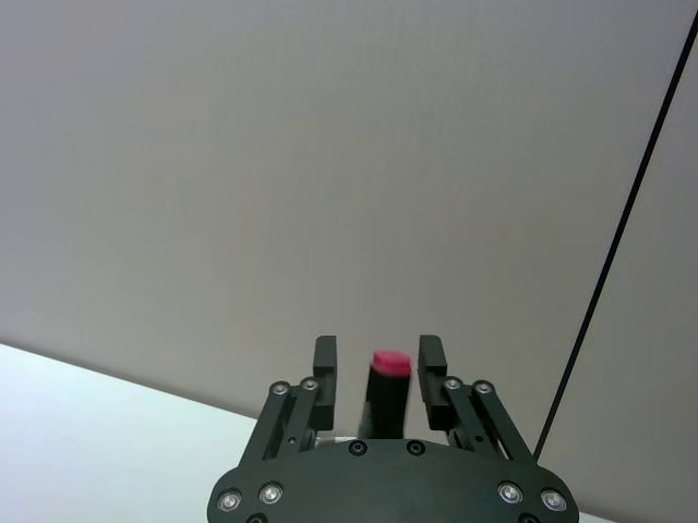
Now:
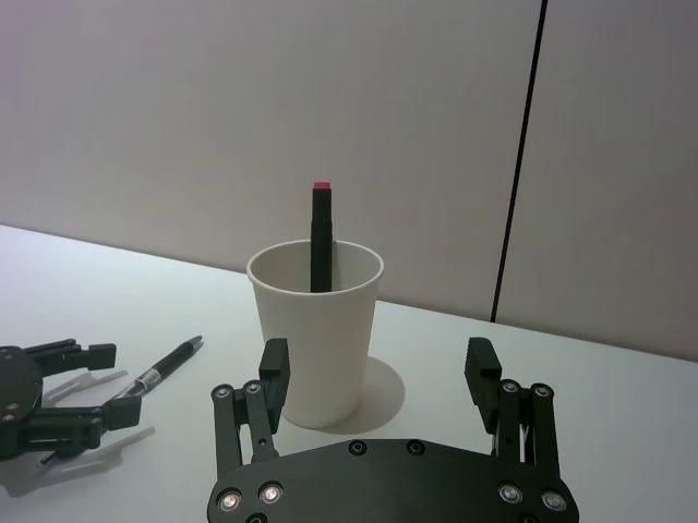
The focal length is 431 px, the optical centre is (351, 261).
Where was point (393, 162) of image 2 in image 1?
[417, 273]
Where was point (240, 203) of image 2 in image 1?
[170, 294]
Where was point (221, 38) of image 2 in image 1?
[175, 56]
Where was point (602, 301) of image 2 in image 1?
[676, 484]
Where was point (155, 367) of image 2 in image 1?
out of view
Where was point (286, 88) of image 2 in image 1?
[269, 146]
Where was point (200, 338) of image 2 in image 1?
out of view
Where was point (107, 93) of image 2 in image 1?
out of view
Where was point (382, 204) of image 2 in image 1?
[391, 326]
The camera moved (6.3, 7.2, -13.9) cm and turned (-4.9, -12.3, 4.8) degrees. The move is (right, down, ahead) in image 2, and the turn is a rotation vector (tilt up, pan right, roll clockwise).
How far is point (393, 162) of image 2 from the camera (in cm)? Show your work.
Match in image 1: (417, 273)
Lens distortion: small
Corrected for the turn = (417, 273) rotated by (4.9, 12.3, -4.8) degrees = (516, 226)
Parallax in x = 516 - 393 = 123 px
Pixels from centre = 516 - 351 = 165 px
Depth = (focal length · move right - pixels from centre · move ahead) / parallax = (431 · 6.3 - 165 · (-13.9)) / 123 = (2715.3 - (-2293.5)) / 123 = 5008.8 / 123 = 40.7 cm
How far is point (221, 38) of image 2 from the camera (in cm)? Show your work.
Match in image 1: (175, 56)
Lens distortion: small
Corrected for the turn = (175, 56) rotated by (4.9, 12.3, -4.8) degrees = (253, 36)
Parallax in x = 253 - 221 = 32 px
Pixels from centre = 253 - 351 = -98 px
Depth = (focal length · move right - pixels from centre · move ahead) / parallax = (431 · 6.3 - (-98) · (-13.9)) / 32 = (2715.3 - 1362.2) / 32 = 1353.1 / 32 = 42.3 cm
